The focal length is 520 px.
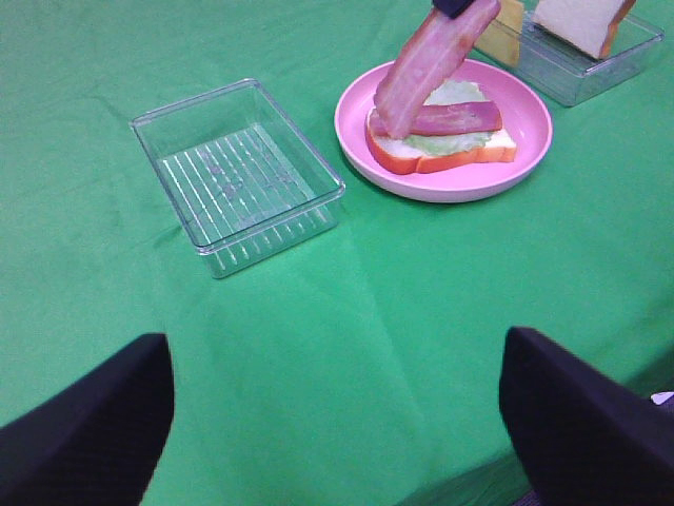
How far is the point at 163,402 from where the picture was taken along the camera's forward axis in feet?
0.38

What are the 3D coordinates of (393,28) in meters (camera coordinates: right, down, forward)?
(0.077, -0.264, 0.686)

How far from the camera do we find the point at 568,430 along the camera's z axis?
92 mm

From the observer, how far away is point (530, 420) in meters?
0.11

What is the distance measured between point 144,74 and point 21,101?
0.461 ft

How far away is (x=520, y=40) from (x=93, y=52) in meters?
0.52

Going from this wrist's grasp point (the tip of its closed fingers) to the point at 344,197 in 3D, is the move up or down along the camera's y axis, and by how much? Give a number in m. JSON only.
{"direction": "up", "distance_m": 0.062}

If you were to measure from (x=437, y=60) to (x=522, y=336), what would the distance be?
0.36m

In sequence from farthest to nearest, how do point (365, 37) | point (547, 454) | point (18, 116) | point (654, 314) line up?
point (365, 37) → point (18, 116) → point (654, 314) → point (547, 454)

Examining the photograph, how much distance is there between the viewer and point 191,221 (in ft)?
1.57

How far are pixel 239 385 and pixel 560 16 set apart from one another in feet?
1.87

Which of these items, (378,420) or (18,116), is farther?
(18,116)

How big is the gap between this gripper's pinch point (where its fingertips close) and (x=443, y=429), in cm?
26.2

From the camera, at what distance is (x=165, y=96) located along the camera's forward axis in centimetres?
60.5

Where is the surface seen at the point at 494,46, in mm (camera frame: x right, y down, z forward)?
(189, -216, 619)

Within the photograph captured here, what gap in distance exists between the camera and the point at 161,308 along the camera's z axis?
16.47 inches

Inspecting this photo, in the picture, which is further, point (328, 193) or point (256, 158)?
point (256, 158)

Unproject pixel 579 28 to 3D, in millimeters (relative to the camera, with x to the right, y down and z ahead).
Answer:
(290, -237, 621)

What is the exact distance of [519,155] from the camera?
0.51 meters

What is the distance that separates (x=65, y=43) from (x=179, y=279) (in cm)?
44.0

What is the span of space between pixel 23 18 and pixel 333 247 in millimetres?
607

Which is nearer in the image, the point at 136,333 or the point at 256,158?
the point at 136,333

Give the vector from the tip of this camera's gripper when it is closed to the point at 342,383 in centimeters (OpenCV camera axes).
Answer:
(0.6, 7.8, 25.3)

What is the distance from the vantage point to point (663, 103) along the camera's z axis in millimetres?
568

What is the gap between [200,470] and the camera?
0.34 meters

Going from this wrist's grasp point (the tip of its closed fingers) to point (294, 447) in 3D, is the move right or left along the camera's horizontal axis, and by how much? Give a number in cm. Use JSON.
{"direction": "left", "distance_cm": 2.7}

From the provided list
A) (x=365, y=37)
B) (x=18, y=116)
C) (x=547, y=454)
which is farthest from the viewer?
(x=365, y=37)
